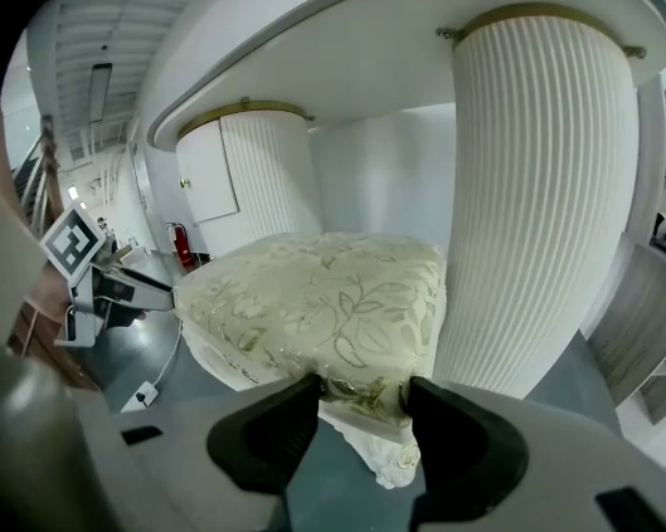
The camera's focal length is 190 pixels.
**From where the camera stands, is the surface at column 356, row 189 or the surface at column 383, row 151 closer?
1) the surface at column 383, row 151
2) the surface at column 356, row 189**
1)

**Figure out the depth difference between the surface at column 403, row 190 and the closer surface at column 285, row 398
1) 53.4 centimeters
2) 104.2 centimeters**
1)

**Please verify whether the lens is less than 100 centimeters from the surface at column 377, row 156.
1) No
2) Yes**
2)

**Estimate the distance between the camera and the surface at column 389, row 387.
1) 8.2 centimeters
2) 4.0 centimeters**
1)

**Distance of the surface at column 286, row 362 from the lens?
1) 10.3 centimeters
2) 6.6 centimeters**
1)

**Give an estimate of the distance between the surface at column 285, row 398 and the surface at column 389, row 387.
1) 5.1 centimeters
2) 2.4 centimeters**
1)

